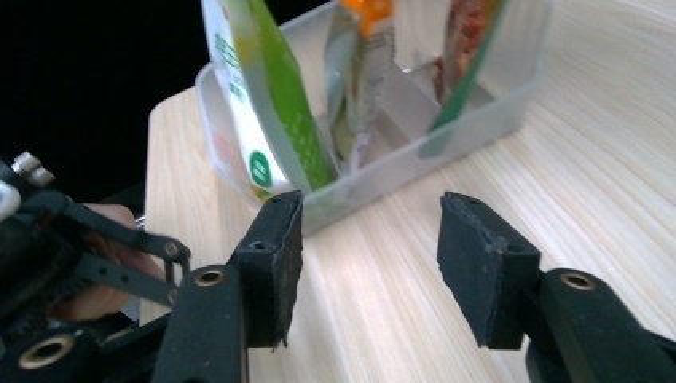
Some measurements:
[INFO] the point at (622, 24) distance from lens (cm): 31.2
[INFO] depth of the point at (600, 139) (cm): 25.2
[INFO] distance from the point at (80, 236) to the point at (80, 71) (cm): 87.9
[INFO] farther one between the point at (424, 326) and the point at (201, 86): point at (201, 86)
[INFO] camera-to-point at (80, 71) distance (cm): 82.4
[INFO] nearer item, the point at (437, 120) vs the point at (80, 236): point at (80, 236)
[INFO] distance the point at (424, 326) to the point at (201, 86) (cm): 23.8
